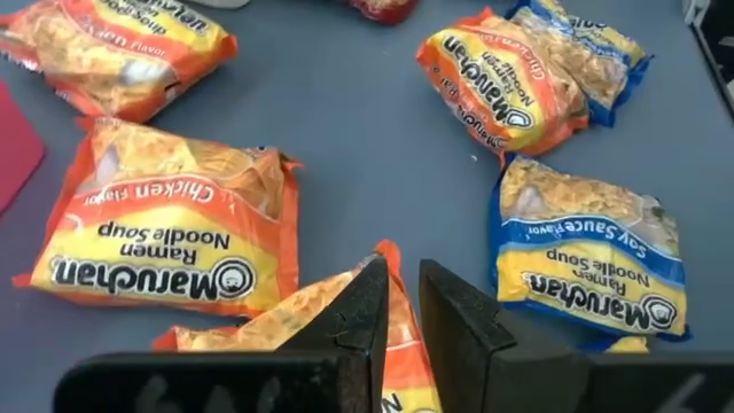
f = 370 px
In this photo, of the spot at pixel (403, 297) and the spot at pixel (462, 220), the one closer to the camera is the spot at pixel (403, 297).
Given the spot at pixel (138, 163) and the spot at pixel (302, 173), the farther one from the lens is the spot at pixel (302, 173).
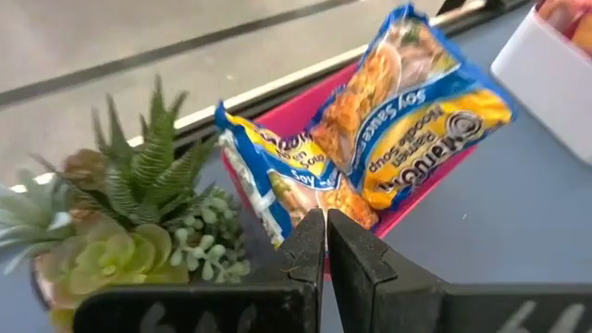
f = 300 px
In this photo, of the spot at pixel (57, 66) and the small green plant at (121, 213), the one closer to the camera is the small green plant at (121, 213).
Given the spot at pixel (165, 135) and the spot at pixel (352, 232), the farther one from the lens is the spot at pixel (165, 135).
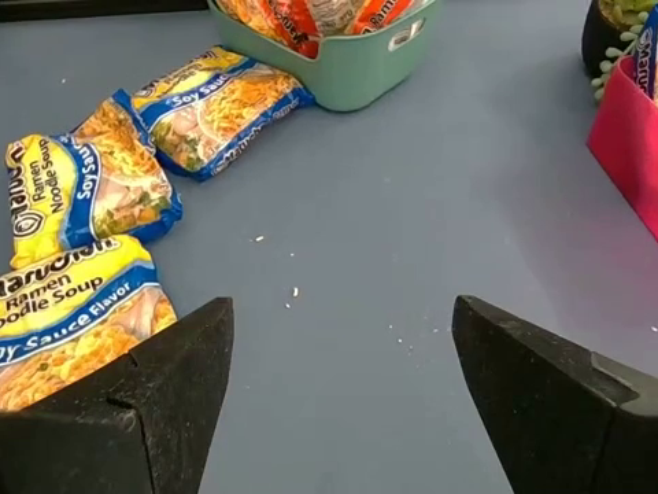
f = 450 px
In this photo, of the green bin at (355, 69) and the spot at pixel (172, 28), the one closer to the camera is the green bin at (355, 69).
Given the spot at pixel (354, 283) and the spot at pixel (492, 469), the farther one from the lens is the spot at pixel (354, 283).
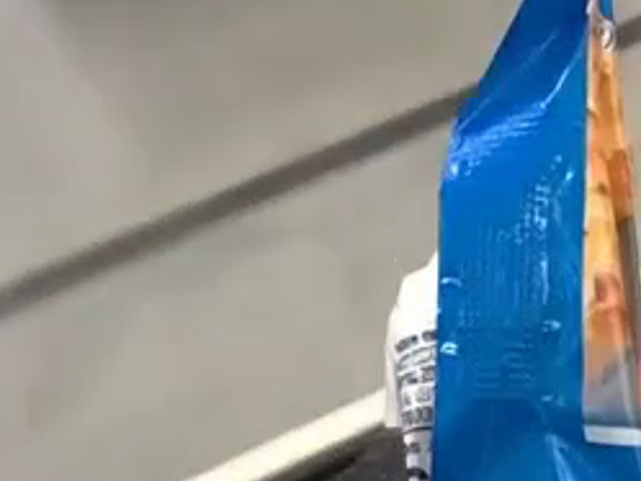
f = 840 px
In this photo, of the spot at pixel (400, 227) and the yellow-and-blue noodle packet at (544, 366), the one closer to the camera is the yellow-and-blue noodle packet at (544, 366).
Given the spot at pixel (238, 435) and the spot at pixel (34, 348), the farther one from the lens is the spot at pixel (34, 348).
